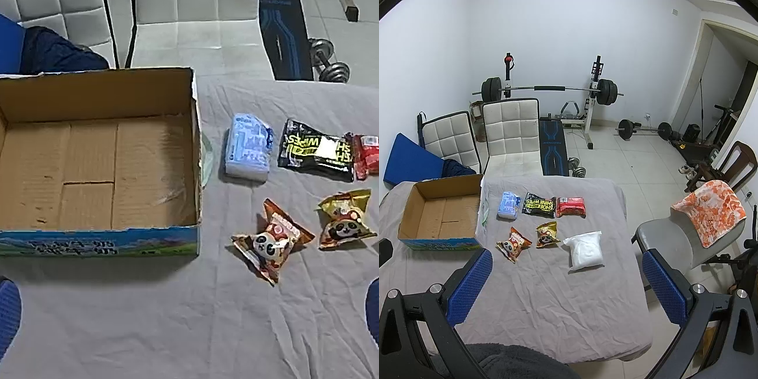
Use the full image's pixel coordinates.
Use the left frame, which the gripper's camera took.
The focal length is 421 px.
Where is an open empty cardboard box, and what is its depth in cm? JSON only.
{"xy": [79, 169], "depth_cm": 63.8}
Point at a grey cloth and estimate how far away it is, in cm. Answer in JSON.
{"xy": [189, 373], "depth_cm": 47.0}
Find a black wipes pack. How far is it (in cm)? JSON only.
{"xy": [315, 150], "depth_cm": 64.6}
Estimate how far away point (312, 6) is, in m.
2.07
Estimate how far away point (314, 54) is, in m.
1.73
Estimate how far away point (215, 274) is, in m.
0.55
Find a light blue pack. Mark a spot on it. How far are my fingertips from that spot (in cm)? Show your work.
Where the fingertips would meet: at (190, 263), depth ≈ 13.1 cm
Light blue pack: at (248, 150), depth ≈ 62.1 cm
Ahead = object depth − fingertip depth = 62.1 − 13.1 = 49.0 cm
Right of the fingertips ≈ 8.5 cm
Down from the fingertips ≈ -4.0 cm
Distance = √(ahead² + right² + down²) = √(49.0² + 8.5² + (-4.0)²) = 49.9 cm
